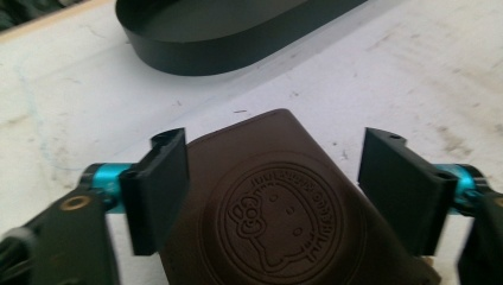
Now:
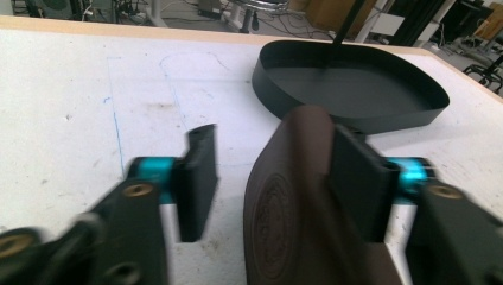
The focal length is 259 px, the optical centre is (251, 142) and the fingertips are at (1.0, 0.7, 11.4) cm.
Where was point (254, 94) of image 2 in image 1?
[135, 55]
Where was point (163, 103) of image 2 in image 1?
[13, 119]
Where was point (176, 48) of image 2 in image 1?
[39, 39]
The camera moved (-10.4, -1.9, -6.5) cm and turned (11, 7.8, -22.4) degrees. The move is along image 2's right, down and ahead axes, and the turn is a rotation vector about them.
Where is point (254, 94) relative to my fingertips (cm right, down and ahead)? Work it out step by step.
Same point in image 1: (135, 55)
Lens distortion: small
Without the rotation = (135, 55) rotated by (-11, -7.8, 22.4) degrees = (133, 59)
Shift in x = 133 - 254 = -121 px
Pixels from centre = 133 - 251 = -118 px
Depth = (focal length × move right - pixels from centre × move ahead) / shift = (259 × (-10.4) - (-118) × (-6.5)) / (-121) = (-2693.6 - 767) / (-121) = -3460.6 / (-121) = 28.6 cm
Right of the camera = (x - centre x) × depth / focal length = (254 - 251) × 28.6 / 259 = 0.3 cm
Down from the camera = (y - centre y) × depth / focal length = (94 - 142) × 28.6 / 259 = -5.3 cm
Offset = (right, down, depth) - fingertips = (0.3, -5.3, 28.6) - (1.0, 0.7, 11.4) = (-0.7, -6.0, 17.2) cm
Between the fingers? no
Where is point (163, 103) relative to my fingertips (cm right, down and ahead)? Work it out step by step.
Same point in image 1: (13, 119)
Lens distortion: small
Without the rotation = (13, 119) rotated by (-11, -7.8, 22.4) degrees = (-29, 62)
Shift in x = -29 - 163 = -192 px
Pixels from centre = -29 - 251 = -280 px
Depth = (focal length × move right - pixels from centre × move ahead) / shift = (259 × (-10.4) - (-280) × (-6.5)) / (-192) = (-2693.6 - 1820) / (-192) = -4513.6 / (-192) = 23.5 cm
Right of the camera = (x - centre x) × depth / focal length = (163 - 251) × 23.5 / 259 = -8.0 cm
Down from the camera = (y - centre y) × depth / focal length = (103 - 142) × 23.5 / 259 = -3.5 cm
Offset = (right, down, depth) - fingertips = (-8.0, -3.5, 23.5) - (1.0, 0.7, 11.4) = (-9.0, -4.2, 12.1) cm
Between the fingers? no
